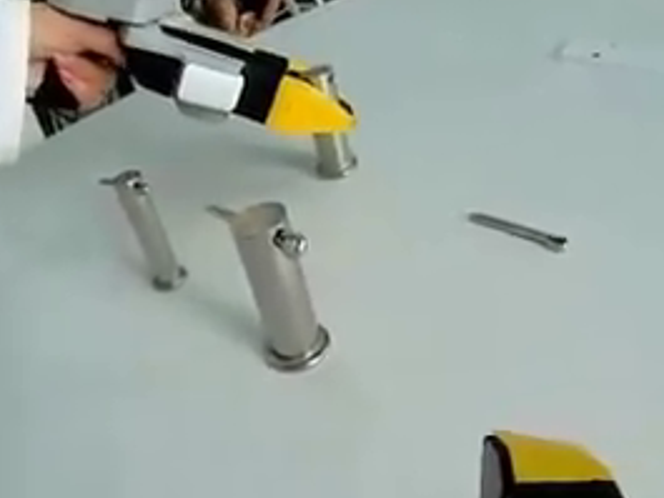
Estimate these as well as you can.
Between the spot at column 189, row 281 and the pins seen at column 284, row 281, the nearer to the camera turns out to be the pins seen at column 284, row 281.
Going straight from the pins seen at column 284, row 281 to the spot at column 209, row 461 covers 6.8 centimeters.
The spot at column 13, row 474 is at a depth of 16.9 centimeters.
